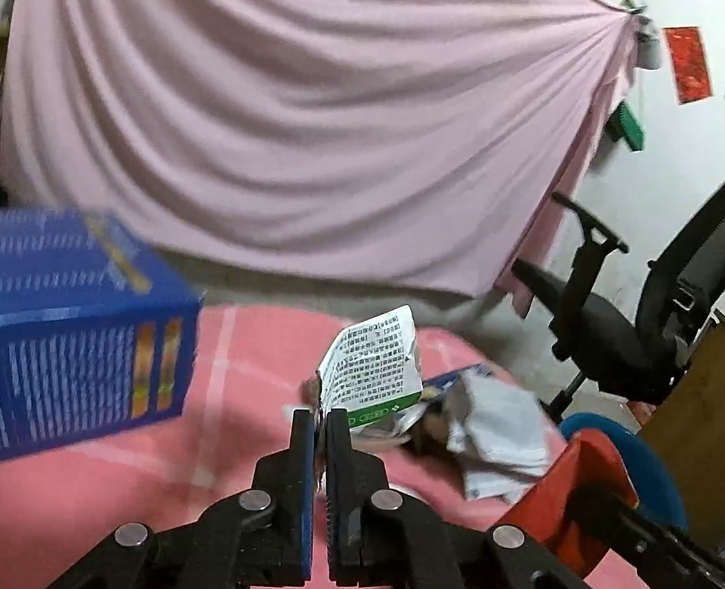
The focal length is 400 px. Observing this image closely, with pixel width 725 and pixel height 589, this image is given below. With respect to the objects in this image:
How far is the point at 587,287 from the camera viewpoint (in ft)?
2.43

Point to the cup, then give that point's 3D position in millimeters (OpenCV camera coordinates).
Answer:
[585,480], at (108, 84, 151)

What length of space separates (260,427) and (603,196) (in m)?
1.40

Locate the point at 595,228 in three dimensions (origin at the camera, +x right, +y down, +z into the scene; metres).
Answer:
(0.485, -0.141, 0.713)

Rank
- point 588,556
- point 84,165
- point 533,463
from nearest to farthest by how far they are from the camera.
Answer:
point 588,556
point 533,463
point 84,165

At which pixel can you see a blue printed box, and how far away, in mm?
[3,342], 110 mm

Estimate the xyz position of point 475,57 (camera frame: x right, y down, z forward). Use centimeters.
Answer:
(32.0, -63.3, 89.7)

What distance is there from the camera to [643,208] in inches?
48.61

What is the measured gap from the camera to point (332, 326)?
37.4 cm

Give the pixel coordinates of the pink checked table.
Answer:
(54, 531)

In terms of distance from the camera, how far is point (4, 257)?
15.4 cm

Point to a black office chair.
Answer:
[668,324]

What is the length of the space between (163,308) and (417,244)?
102.3cm

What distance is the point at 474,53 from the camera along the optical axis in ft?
2.93

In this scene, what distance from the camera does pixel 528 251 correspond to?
1187mm

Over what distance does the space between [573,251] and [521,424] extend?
48.34 inches

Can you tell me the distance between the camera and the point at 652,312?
645mm

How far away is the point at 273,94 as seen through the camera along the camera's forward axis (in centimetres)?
86.2

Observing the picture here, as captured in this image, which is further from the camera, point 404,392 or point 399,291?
point 399,291

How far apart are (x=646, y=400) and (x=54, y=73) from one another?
1651 millimetres

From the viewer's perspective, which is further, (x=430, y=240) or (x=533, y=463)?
(x=430, y=240)
